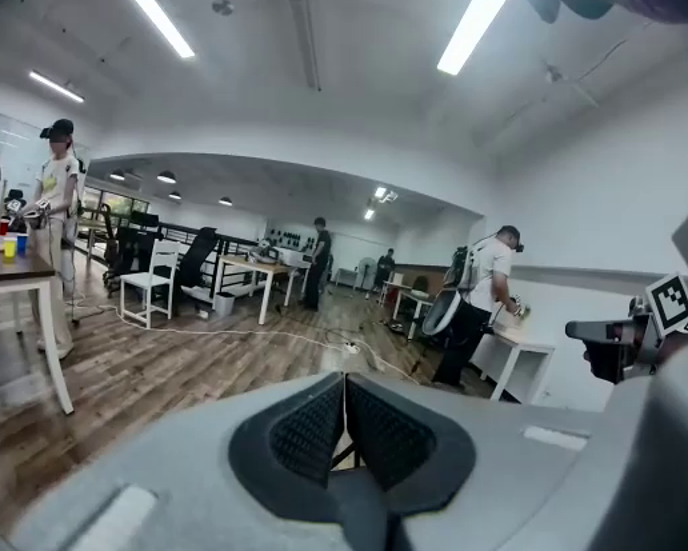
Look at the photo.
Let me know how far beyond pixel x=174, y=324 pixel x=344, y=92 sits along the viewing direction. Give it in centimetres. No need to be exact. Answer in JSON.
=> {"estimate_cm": 72}
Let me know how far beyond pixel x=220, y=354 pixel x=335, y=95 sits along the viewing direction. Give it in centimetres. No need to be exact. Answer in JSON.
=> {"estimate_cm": 89}
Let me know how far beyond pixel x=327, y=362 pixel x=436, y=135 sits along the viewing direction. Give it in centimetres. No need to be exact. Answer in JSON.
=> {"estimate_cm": 53}
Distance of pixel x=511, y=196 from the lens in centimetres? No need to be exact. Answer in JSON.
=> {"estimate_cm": 220}
